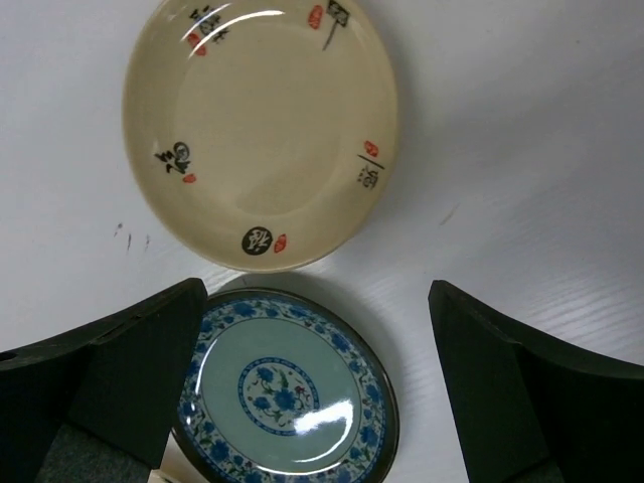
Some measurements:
Operator: The surface at (494, 400) or the surface at (311, 458), which one's closer?
Robot: the surface at (494, 400)
Operator: Please identify which of the surface at (432, 30) and the surface at (265, 413) is nearest the camera.
Robot: the surface at (432, 30)
Operator: The surface at (107, 107) or the surface at (172, 395), farther from camera?
Robot: the surface at (107, 107)
Operator: From where this photo was taken, how far away is the surface at (449, 240)?
Robot: about 0.199 meters
